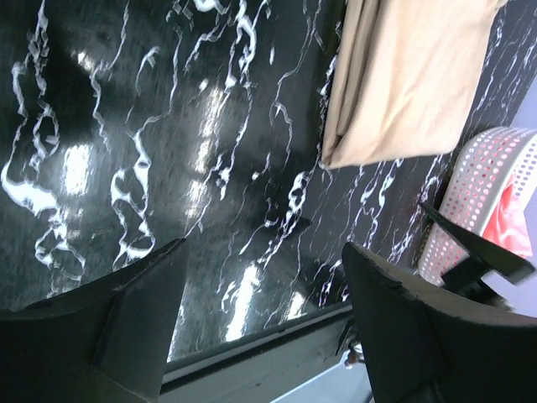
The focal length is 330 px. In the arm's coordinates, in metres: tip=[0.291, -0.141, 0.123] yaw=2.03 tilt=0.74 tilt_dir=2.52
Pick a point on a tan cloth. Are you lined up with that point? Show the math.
Tan cloth: at (411, 56)
Spot straight below the gripper: (163, 165)
Error right in the picture ≈ 0.229 m
Error up in the picture ≈ 0.059 m
Picture right, in the arm's axes = (cos(yaw), sin(yaw)) = (cos(2.03), sin(2.03)) = (-0.443, 0.896)
Picture up, in the arm's axes = (-sin(yaw), cos(yaw)) = (-0.896, -0.443)
Move = error right × picture right + error up × picture up = 0.229 × (-0.443, 0.896) + 0.059 × (-0.896, -0.443) = (-0.154, 0.179) m
Target = tip + move = (0.291, -0.141) + (-0.154, 0.179) = (0.137, 0.038) m
Distance to move = √((-0.154)² + 0.179²) = 0.236 m
Lined up (within 0.02 m)? 0.236 ≥ 0.02, so no
